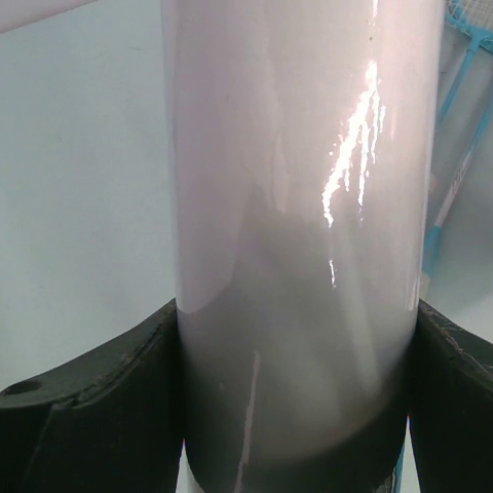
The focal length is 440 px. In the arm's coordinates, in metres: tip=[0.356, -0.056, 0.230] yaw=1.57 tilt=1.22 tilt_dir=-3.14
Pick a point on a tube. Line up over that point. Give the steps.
Tube: at (302, 84)
Spot straight below the gripper: (298, 300)
Gap right in the image ≈ 0.003 m
Gap up in the image ≈ 0.020 m
Image right, in the arm's axes = (cos(yaw), sin(yaw)) = (cos(1.57), sin(1.57)) = (0.001, 1.000)
Image up, in the arm's axes = (-sin(yaw), cos(yaw)) = (-1.000, 0.001)
Move = gap right × image right + gap up × image up = 0.003 × (0.001, 1.000) + 0.020 × (-1.000, 0.001) = (-0.020, 0.003) m
Target = tip + move = (0.356, -0.056) + (-0.020, 0.003) = (0.336, -0.053) m
Length of the move = √((-0.020)² + 0.003²) = 0.02022 m
Lined up before the move (within 0.02 m)? 0.02022 ≥ 0.02, so no
